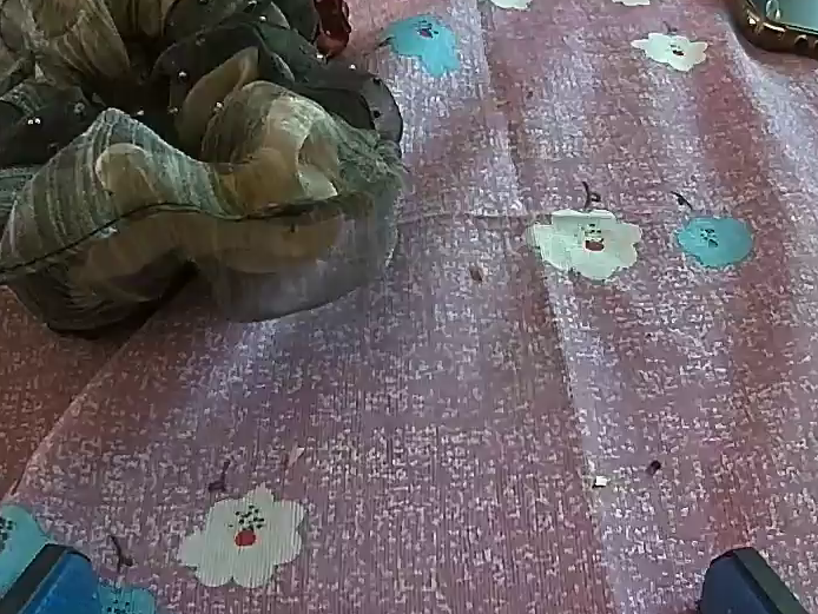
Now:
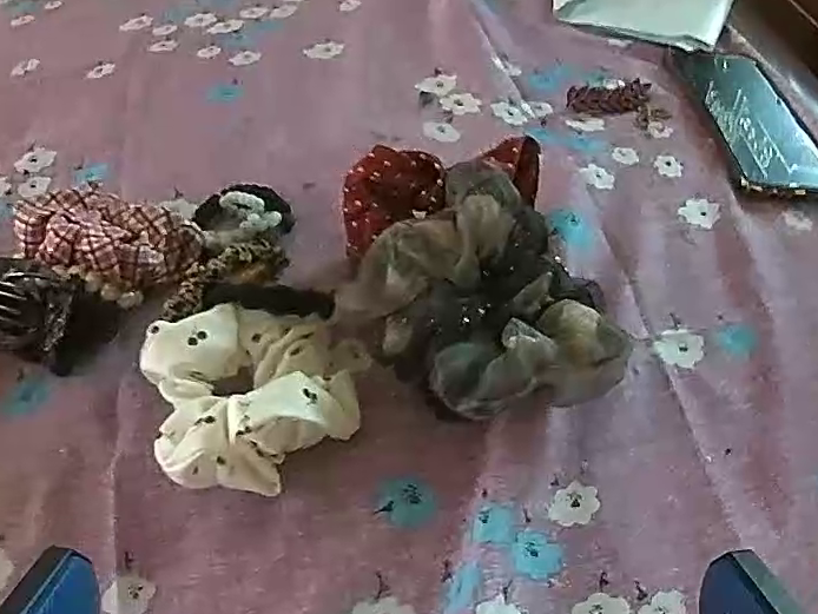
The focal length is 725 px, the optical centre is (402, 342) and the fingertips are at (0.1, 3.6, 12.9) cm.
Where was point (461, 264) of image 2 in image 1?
[78, 26]
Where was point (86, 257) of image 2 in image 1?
out of view
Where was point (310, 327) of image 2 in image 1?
out of view
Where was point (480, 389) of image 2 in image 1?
[7, 235]
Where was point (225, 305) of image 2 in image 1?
out of view
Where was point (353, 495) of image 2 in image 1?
out of view
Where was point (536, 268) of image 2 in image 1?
[233, 37]
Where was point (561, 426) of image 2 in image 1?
[267, 362]
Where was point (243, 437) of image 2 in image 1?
out of view
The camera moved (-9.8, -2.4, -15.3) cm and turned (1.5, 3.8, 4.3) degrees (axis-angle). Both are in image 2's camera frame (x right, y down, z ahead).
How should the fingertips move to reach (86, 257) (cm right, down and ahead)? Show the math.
Match in image 1: out of view, so can't triangulate
Estimated depth ≈ 29.1 cm
Right of the camera ≈ -13.7 cm
Down from the camera ≈ -3.7 cm
From the fingertips = (right, down, depth) - fingertips = (-13.7, -3.7, 29.1) - (0.1, 3.6, 12.9) = (-13.8, -7.3, 16.2) cm
Between the fingers? no
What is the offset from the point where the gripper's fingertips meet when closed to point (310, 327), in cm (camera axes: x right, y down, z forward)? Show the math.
Match in image 1: out of view, so can't triangulate
Estimated depth ≈ 28.7 cm
Right of the camera = (x - centre x) · depth / focal length = (310 - 402) · 28.7 / 725 = -3.6 cm
Down from the camera = (y - centre y) · depth / focal length = (327 - 342) · 28.7 / 725 = -0.6 cm
From the fingertips = (right, down, depth) - fingertips = (-3.6, -0.6, 28.7) - (0.1, 3.6, 12.9) = (-3.7, -4.2, 15.8) cm
Between the fingers? no
